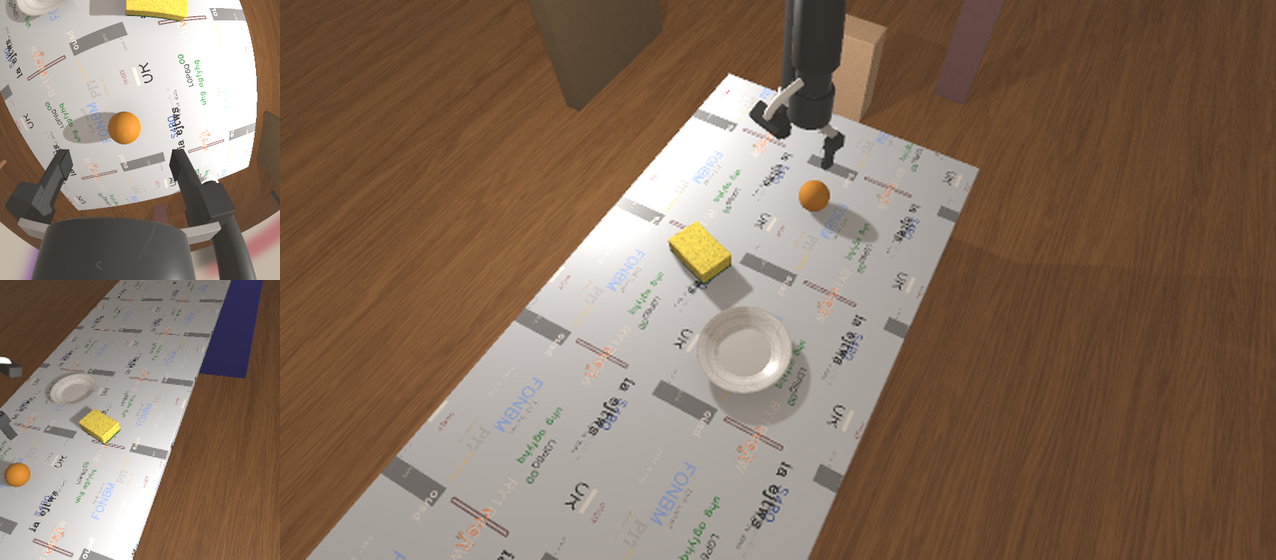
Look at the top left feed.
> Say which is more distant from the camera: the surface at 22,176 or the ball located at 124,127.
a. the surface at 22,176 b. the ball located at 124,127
a
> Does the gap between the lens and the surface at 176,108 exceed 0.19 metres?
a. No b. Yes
b
